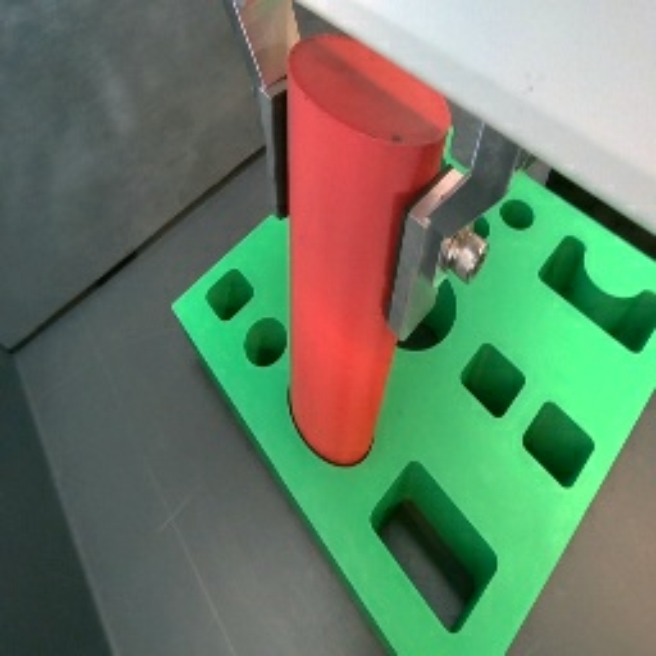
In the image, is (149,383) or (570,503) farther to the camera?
(149,383)

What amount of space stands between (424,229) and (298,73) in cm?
4.9

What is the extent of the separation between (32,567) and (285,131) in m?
0.224

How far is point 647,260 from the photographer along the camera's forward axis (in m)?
0.242

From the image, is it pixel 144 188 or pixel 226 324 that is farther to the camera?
pixel 144 188

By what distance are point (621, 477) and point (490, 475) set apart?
10.5cm

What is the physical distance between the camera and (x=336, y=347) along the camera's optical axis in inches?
6.06

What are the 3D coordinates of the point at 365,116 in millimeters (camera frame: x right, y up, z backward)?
(12, 43, -107)

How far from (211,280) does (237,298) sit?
24 mm

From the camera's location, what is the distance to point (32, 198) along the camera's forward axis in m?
0.317

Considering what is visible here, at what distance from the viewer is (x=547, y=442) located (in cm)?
22.7

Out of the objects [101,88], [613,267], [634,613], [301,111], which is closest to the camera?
[301,111]

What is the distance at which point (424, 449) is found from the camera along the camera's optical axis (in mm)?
206

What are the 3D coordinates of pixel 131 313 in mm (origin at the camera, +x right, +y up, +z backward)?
(-154, 11, -328)

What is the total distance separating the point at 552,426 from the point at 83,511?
290mm

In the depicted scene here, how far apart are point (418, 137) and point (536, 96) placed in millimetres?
46

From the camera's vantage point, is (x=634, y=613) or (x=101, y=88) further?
(x=101, y=88)

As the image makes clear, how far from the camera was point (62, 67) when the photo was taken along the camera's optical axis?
1.049ft

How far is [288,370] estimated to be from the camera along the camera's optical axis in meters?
0.233

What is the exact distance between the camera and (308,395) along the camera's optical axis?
18.4 cm

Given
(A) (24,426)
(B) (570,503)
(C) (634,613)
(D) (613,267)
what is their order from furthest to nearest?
(A) (24,426)
(D) (613,267)
(C) (634,613)
(B) (570,503)

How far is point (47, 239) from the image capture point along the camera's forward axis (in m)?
0.323

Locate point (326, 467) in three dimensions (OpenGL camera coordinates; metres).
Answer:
(0.003, -0.053, -0.207)
